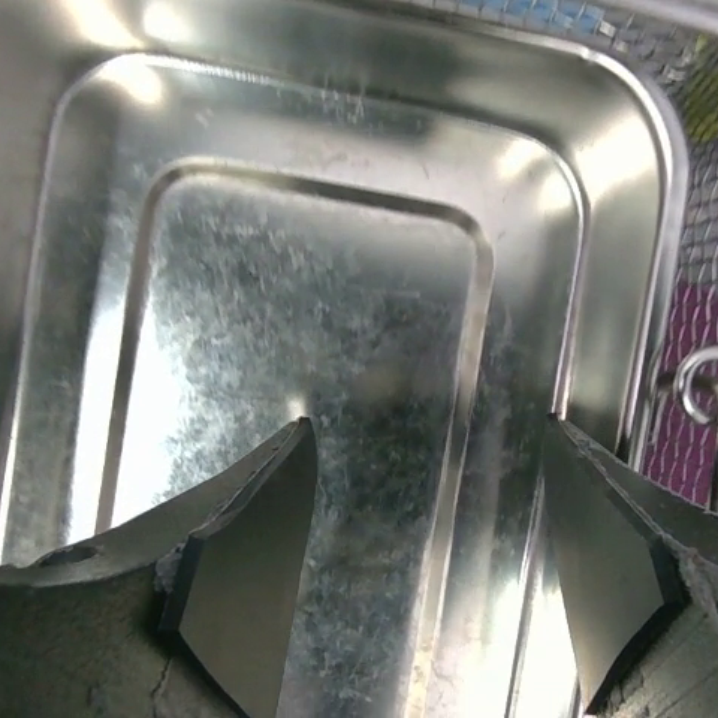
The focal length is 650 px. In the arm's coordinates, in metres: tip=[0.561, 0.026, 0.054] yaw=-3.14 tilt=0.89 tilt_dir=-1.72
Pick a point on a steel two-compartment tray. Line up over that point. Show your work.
Steel two-compartment tray: at (272, 210)
Spot straight below the gripper: (410, 420)
Gap right in the picture: about -0.037 m
Gap up in the picture: about 0.056 m
Picture right, in the arm's axes = (cos(yaw), sin(yaw)) = (cos(-3.14), sin(-3.14)) = (-1.000, -0.002)
Picture up, in the arm's axes = (-sin(yaw), cos(yaw)) = (0.002, -1.000)
Move = gap right * picture right + gap up * picture up = -0.037 * (-1.000, -0.002) + 0.056 * (0.002, -1.000) = (0.037, -0.056) m
Goal = tip + move = (0.561, 0.026) + (0.037, -0.056) = (0.598, -0.030) m
Length of the move = sqrt(0.037^2 + (-0.056)^2) = 0.067 m
Lined up to begin with (within 0.02 m)? 0.067 >= 0.02, so no
